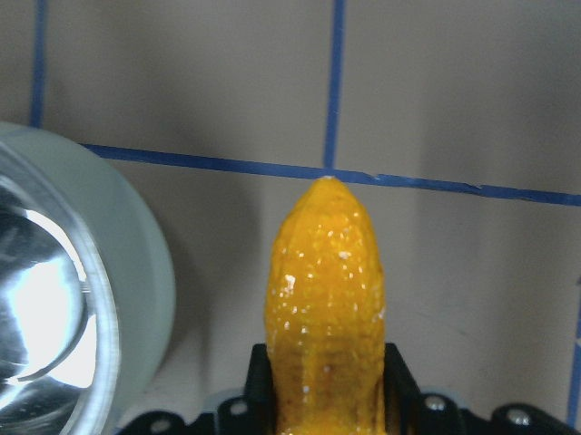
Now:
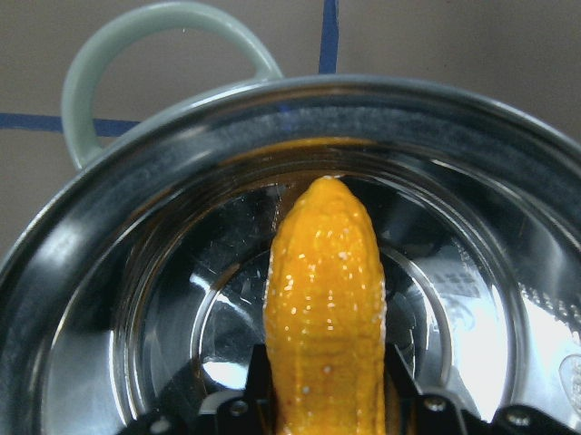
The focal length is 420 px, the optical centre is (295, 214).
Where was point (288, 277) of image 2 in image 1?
moved
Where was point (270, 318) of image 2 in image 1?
moved
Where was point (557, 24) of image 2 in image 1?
[183, 63]
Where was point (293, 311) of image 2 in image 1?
moved
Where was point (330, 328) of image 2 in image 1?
moved
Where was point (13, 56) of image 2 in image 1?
out of view
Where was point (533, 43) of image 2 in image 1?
[165, 77]
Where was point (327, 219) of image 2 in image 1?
moved
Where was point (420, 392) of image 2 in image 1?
on the gripper
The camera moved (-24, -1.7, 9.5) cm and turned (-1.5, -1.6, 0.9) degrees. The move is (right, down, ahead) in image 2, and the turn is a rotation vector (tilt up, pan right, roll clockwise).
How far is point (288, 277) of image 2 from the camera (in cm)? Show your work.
In image 1: it moved, so can't triangulate
Depth by eye ≈ 13.9 cm
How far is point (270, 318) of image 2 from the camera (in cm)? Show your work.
In image 1: it moved, so can't triangulate
Depth by eye ≈ 13.9 cm
